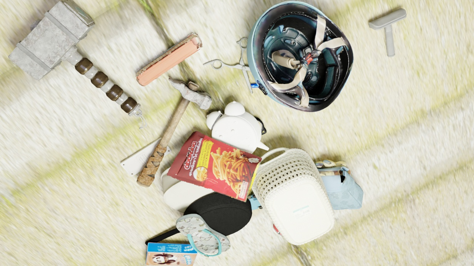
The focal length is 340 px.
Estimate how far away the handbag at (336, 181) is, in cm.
102.0
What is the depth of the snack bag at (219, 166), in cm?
85.5
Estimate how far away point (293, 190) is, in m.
0.827
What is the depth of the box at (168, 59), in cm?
82.2
